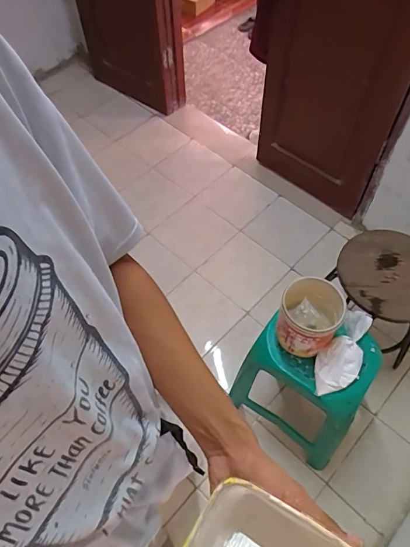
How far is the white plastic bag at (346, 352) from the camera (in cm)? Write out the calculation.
Edges: (352, 308), (331, 393)
True span ≈ 22.7 cm
Span in the image = √((352 − 331)² + (393 − 308)²) = 88 px
Focal length ≈ 420 px
Distance = focal length × true span ÷ span in the image = 420 × 22.7 ÷ 88 = 108.3 cm
